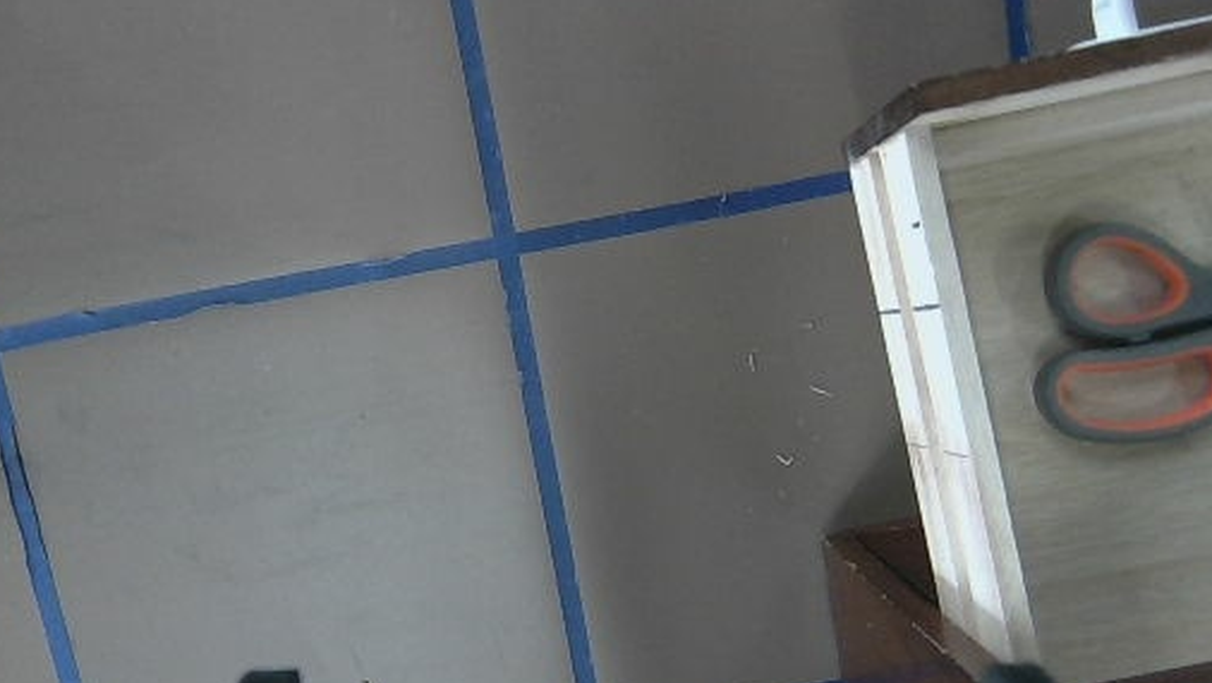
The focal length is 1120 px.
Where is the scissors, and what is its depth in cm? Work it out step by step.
Pixel: (1182, 331)
Edges: (1161, 436), (1182, 255)
Span in pixels = sqrt((1182 - 1161)**2 + (436 - 255)**2) = 182 px
Physical span ~ 6.3 cm
Depth = focal length * physical span / span in pixels = 1120 * 6.3 / 182 = 38.8 cm
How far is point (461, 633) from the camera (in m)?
0.528
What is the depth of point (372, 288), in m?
0.501
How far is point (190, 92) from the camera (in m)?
0.486
